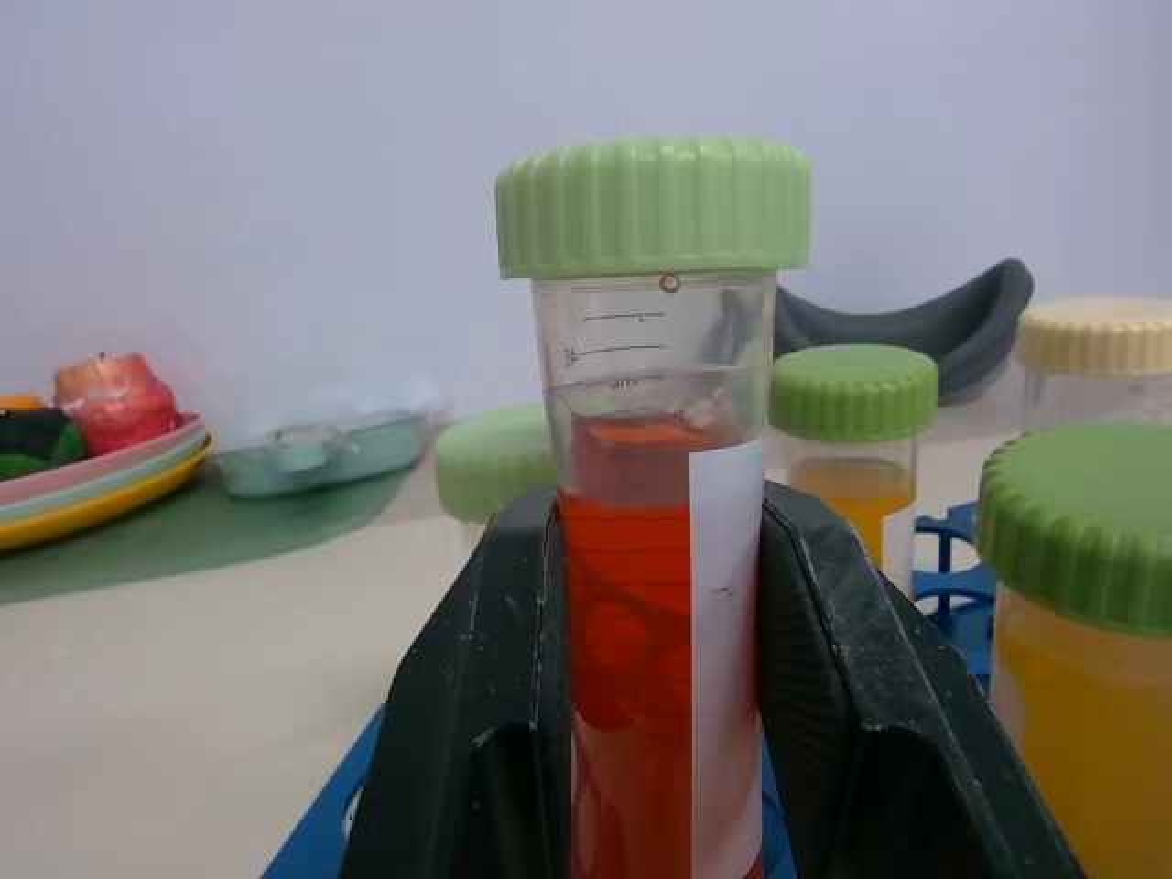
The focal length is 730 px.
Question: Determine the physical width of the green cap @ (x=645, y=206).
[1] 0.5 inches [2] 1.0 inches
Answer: [1]

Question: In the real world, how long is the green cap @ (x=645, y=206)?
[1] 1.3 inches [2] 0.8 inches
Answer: [1]

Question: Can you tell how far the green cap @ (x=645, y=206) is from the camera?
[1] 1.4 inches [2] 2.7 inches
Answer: [2]

